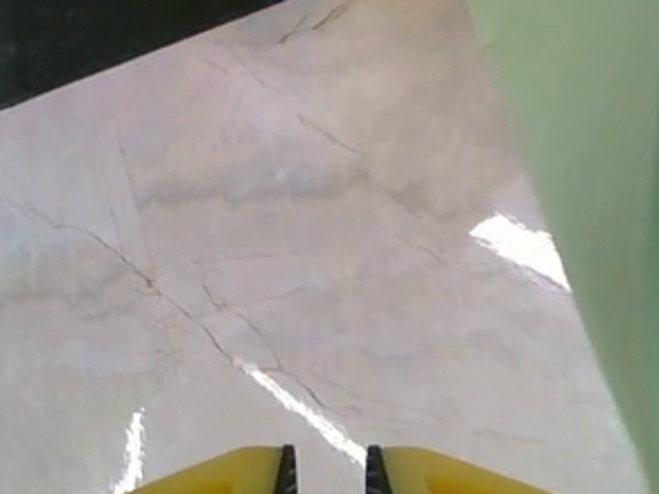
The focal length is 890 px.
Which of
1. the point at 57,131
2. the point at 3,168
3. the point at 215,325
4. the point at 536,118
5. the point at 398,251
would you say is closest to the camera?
the point at 536,118

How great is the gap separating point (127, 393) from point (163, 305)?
3.2 centimetres

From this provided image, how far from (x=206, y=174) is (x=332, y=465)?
0.061 m

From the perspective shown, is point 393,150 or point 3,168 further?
point 3,168

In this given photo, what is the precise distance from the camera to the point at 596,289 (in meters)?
0.125

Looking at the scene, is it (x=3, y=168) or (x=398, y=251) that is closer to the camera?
(x=398, y=251)

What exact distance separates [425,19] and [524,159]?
26mm

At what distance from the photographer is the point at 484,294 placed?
13.8cm

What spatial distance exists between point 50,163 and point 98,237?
2.3 cm

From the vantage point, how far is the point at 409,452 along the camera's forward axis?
0.088 metres

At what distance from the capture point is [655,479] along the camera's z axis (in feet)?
0.419

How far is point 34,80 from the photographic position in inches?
3.44

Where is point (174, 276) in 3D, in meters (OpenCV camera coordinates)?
(-0.033, 0.006, 0.190)

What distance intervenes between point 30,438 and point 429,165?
0.557 feet

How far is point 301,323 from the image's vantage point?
0.168 m

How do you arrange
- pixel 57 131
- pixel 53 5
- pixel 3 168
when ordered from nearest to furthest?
pixel 53 5 → pixel 57 131 → pixel 3 168

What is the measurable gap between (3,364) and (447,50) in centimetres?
18.1

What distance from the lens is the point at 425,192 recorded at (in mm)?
140

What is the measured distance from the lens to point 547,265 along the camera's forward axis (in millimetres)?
129

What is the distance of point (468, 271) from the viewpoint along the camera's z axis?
0.456ft

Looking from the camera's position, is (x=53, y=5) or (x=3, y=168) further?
(x=3, y=168)

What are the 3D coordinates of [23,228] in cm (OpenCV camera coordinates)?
(-7.9, -0.5, 23.0)

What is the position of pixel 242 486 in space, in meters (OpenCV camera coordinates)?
(-0.008, 0.021, 0.081)
